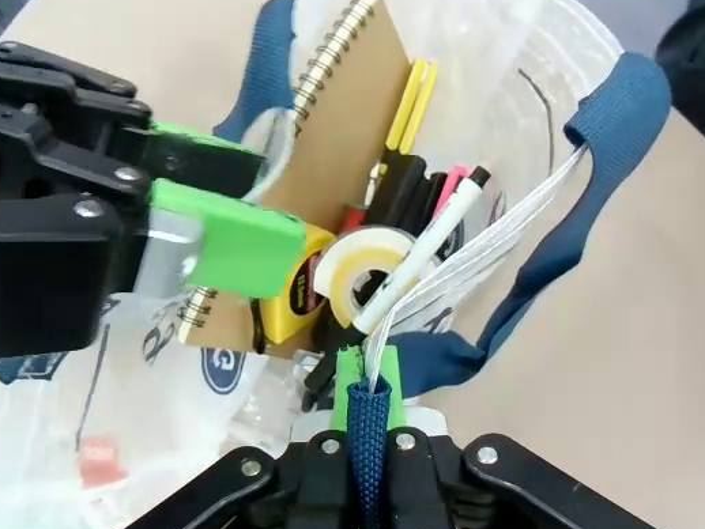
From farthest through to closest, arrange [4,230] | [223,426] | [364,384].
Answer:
[223,426]
[364,384]
[4,230]

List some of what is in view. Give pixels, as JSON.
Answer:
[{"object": "brown spiral notebook", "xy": [336, 116]}, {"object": "yellow tape roll", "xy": [353, 275]}]

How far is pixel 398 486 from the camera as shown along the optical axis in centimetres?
9.0

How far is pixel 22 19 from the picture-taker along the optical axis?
384 millimetres

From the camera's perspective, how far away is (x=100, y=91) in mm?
122

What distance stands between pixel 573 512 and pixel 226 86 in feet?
1.289

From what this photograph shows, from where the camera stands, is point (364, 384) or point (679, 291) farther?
point (679, 291)

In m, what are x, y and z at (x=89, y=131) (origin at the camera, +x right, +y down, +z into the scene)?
(-0.072, -0.037, 0.118)

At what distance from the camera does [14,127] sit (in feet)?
0.282

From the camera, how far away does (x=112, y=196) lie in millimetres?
97

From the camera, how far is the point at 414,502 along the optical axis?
0.084m

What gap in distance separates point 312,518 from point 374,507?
2.4 cm

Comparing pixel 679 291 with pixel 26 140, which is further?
pixel 679 291

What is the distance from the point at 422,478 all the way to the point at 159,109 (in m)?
0.378

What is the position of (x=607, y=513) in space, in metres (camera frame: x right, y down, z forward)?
(0.049, 0.047, 0.076)

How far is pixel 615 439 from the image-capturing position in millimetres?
345

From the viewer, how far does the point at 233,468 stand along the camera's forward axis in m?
0.095

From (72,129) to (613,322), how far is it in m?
0.382
